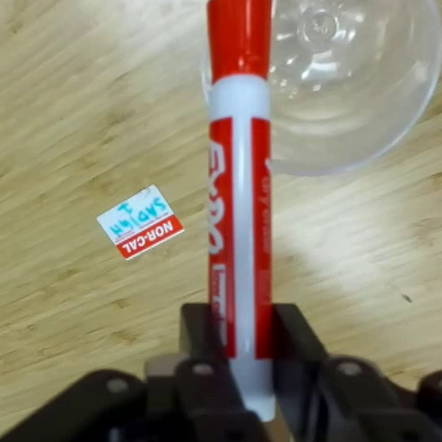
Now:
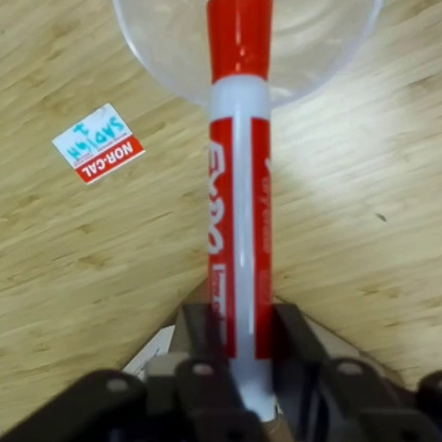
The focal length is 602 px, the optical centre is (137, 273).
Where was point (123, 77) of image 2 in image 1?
[170, 161]
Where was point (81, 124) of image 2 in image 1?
[126, 203]
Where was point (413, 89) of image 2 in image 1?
[435, 179]
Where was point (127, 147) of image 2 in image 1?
[168, 226]
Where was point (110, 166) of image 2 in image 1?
[150, 243]
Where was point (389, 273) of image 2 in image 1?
[413, 354]
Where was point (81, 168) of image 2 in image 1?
[122, 245]
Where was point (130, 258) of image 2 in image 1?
[161, 333]
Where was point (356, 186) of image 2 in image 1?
[383, 268]
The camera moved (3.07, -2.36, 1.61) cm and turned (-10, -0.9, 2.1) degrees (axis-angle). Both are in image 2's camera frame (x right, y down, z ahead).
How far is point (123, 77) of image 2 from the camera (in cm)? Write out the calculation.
Same point in image 1: (170, 161)
Lens distortion: small
Without the rotation = (170, 161) rotated by (10, 0.9, -2.1) degrees = (175, 46)
Shift in x = 175 − 123 = 52 px
Pixels from centre = 175 − 137 = 38 px
Depth = (focal length × move right − pixels from centre × move ahead) ÷ shift = (602 × 3.07 − 38 × 1.61) ÷ 52 = (1848.14 − 61.18) ÷ 52 = 1786.96 ÷ 52 = 34.4 cm
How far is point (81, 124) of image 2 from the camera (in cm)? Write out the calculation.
Same point in image 1: (126, 203)
Lens distortion: small
Without the rotation = (126, 203) rotated by (10, 0.9, -2.1) degrees = (131, 94)
Shift in x = 131 − 81 = 50 px
Pixels from centre = 131 − 137 = -6 px
Depth = (focal length × move right − pixels from centre × move ahead) ÷ shift = (602 × 3.07 − (-6) × 1.61) ÷ 50 = (1848.14 − (-9.66)) ÷ 50 = 1857.8 ÷ 50 = 37.2 cm
